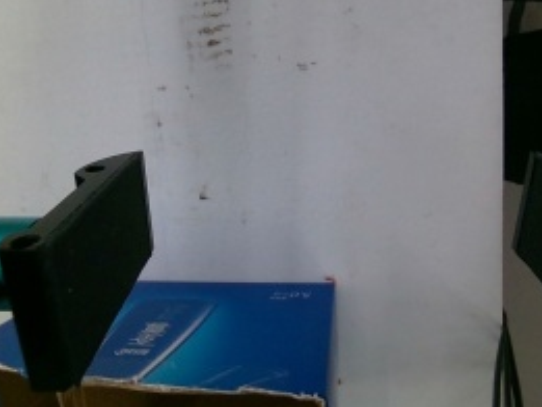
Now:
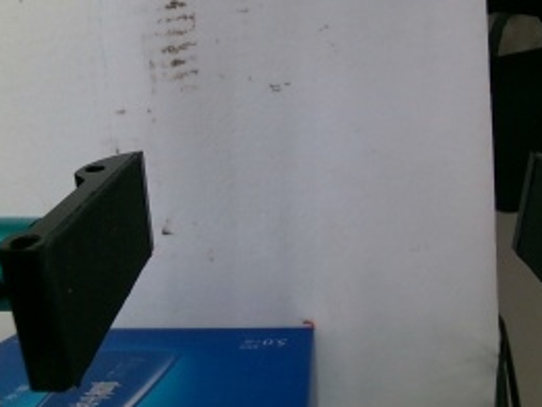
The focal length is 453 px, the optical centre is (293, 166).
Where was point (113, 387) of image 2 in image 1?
[164, 327]
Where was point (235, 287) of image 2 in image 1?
[265, 247]
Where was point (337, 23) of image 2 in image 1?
[361, 6]
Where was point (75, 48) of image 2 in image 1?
[120, 30]
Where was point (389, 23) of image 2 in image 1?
[409, 6]
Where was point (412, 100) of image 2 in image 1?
[429, 79]
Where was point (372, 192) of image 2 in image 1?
[390, 163]
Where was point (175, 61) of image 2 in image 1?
[210, 41]
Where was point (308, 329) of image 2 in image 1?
[330, 284]
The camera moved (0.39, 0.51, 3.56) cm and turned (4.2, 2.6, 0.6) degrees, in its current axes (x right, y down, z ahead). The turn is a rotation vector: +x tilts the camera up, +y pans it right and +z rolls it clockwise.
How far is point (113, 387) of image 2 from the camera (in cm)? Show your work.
In image 1: (164, 327)
Lens distortion: small
Without the rotation = (164, 327) rotated by (-4.2, -2.6, -0.6) degrees = (139, 370)
Shift in x = 139 − 113 = 26 px
Pixels from centre = 139 − 293 = -154 px
Depth = (focal length × move right − pixels from centre × move ahead) / shift = (453 × 0.39 − (-154) × 3.56) / 26 = (176.67 − (-548.24)) / 26 = 724.91 / 26 = 27.9 cm
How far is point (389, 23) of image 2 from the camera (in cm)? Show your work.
In image 1: (409, 6)
Lens distortion: small
Without the rotation = (409, 6) rotated by (-4.2, -2.6, -0.6) degrees = (384, 43)
Shift in y = 43 − 23 = 20 px
Pixels from centre = 43 − 166 = -123 px
Depth = (focal length × move down − pixels from centre × move ahead) / shift = (453 × 0.51 − (-123) × 3.56) / 20 = (231.03 − (-437.88)) / 20 = 668.91 / 20 = 33.4 cm
